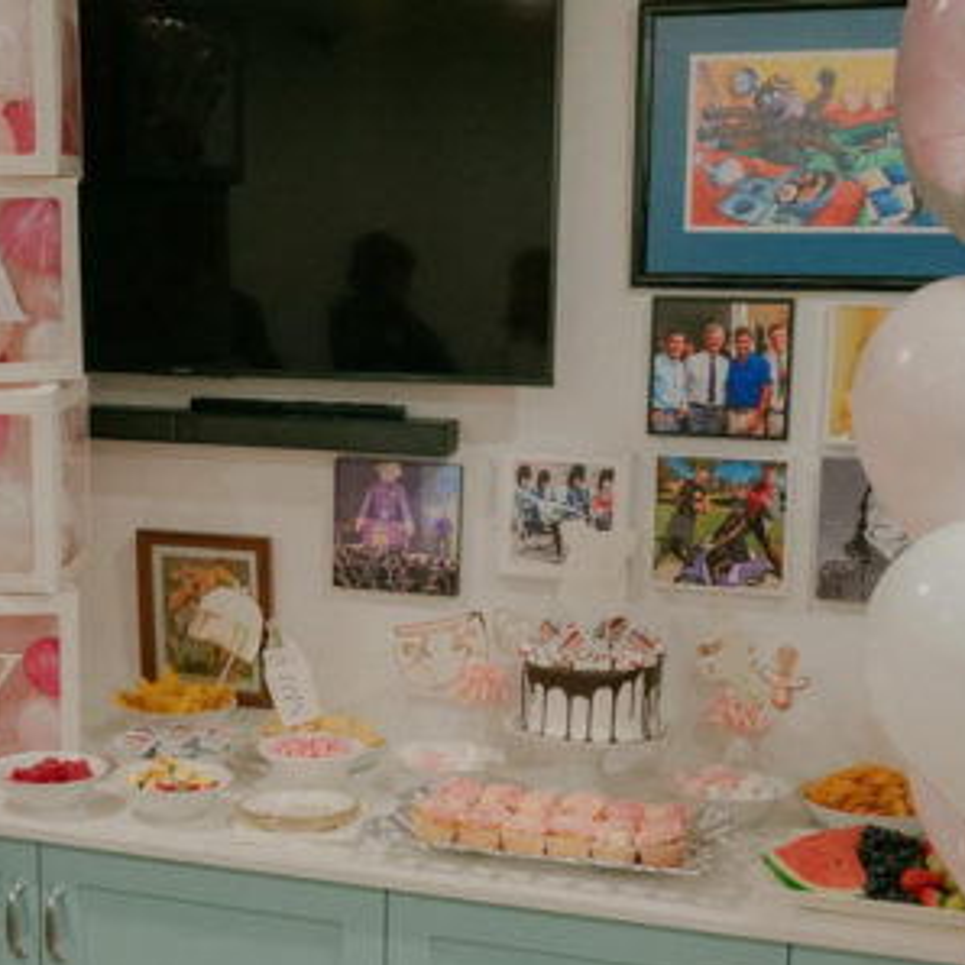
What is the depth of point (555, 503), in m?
2.686
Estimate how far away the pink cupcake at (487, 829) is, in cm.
231.2
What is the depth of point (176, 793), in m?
2.502
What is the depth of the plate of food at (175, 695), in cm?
283.0
